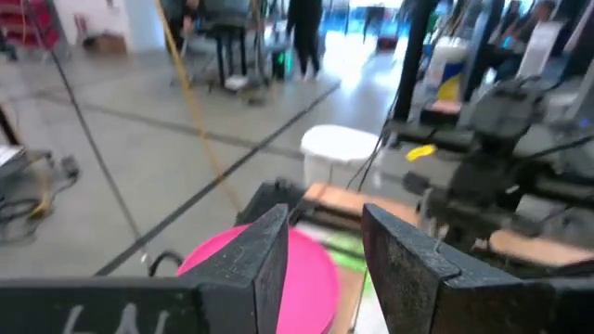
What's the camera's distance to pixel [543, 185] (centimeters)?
81.2 centimeters.

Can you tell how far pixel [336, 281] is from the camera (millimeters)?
353 millimeters.

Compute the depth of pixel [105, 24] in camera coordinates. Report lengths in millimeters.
5043 millimeters.

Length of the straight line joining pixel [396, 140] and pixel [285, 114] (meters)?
2.647 meters.

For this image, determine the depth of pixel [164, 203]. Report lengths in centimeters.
212.1 centimeters.

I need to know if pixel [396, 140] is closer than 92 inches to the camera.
Yes.

